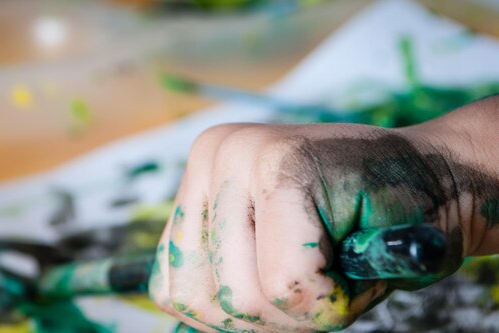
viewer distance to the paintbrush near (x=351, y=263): 293 mm
